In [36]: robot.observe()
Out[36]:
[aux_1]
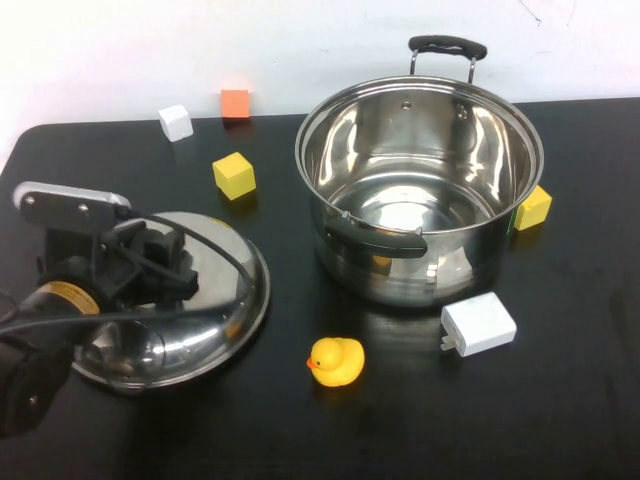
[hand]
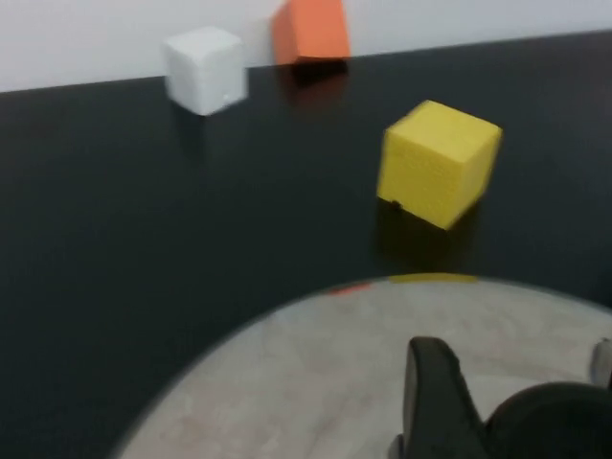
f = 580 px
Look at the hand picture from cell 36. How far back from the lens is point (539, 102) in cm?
~36.5 centimetres
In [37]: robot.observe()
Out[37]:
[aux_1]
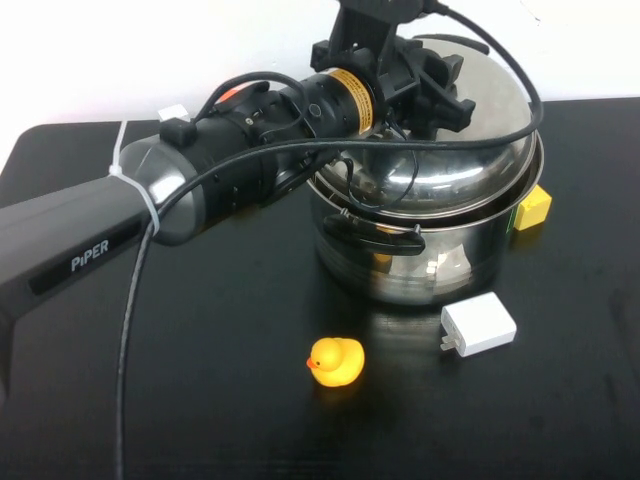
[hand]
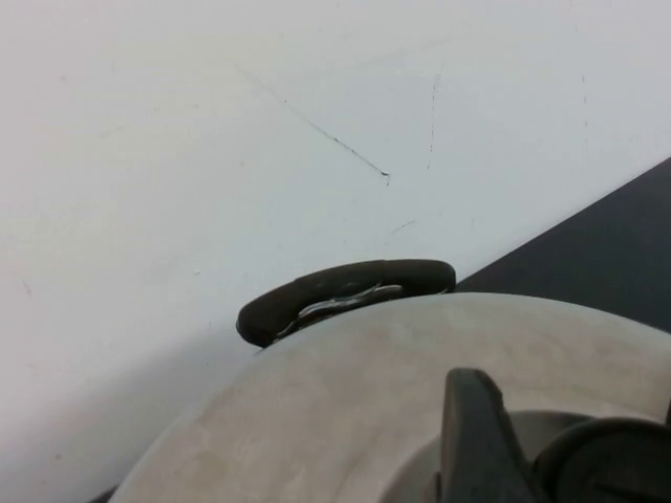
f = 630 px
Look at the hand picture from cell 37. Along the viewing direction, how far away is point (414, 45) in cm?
~39.0 centimetres
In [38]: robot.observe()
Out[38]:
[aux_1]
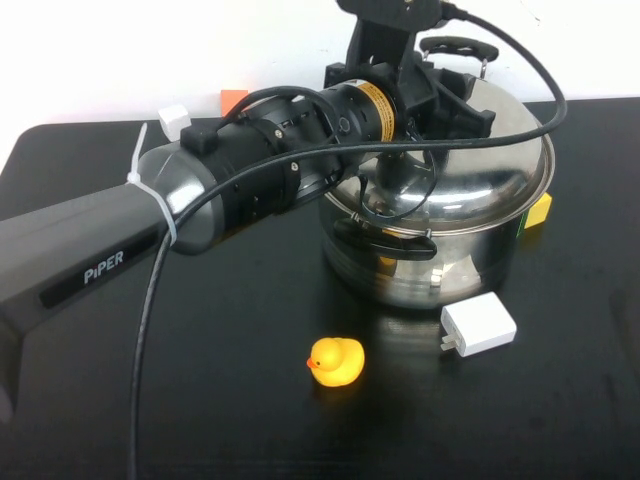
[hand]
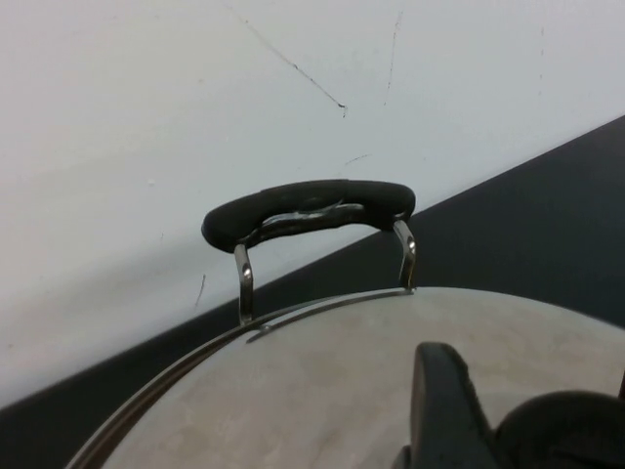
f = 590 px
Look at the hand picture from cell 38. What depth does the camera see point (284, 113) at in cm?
~37.5 centimetres
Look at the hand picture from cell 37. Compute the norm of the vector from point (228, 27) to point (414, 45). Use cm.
~12.3 centimetres
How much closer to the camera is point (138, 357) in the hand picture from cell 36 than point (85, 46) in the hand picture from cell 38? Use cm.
9.5 centimetres
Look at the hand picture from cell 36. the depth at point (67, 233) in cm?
~24.1 centimetres
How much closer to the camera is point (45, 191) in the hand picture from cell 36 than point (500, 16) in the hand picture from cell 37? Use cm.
15.7 centimetres
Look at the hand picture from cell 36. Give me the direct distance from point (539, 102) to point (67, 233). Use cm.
~28.4 centimetres
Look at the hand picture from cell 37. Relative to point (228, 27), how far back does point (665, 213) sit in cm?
~22.5 centimetres
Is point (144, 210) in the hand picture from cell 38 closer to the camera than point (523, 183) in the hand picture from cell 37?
Yep
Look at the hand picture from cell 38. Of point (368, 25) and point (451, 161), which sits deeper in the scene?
Point (451, 161)
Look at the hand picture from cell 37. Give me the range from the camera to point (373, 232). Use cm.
~43.1 centimetres
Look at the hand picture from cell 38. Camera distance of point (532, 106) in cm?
~52.5 centimetres
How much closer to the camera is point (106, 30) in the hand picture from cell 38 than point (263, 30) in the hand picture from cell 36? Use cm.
9.2 centimetres
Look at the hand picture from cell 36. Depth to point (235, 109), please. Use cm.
~33.2 centimetres
